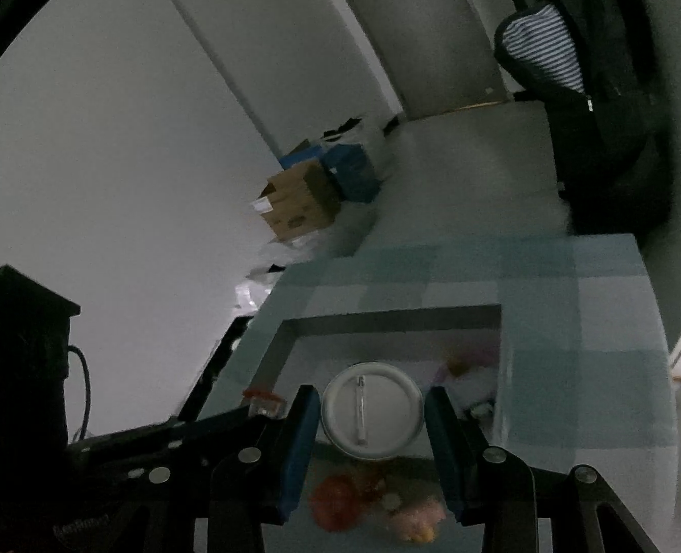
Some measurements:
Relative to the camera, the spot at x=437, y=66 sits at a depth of 186.3 cm.
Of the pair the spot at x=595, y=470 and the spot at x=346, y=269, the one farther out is the spot at x=346, y=269.
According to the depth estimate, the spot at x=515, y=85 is 168.2 cm from the camera.
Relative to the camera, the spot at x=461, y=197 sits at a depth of 114.8 cm.
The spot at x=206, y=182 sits 107.6 cm from the camera.
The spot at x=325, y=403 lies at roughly 11.9 cm from the camera.
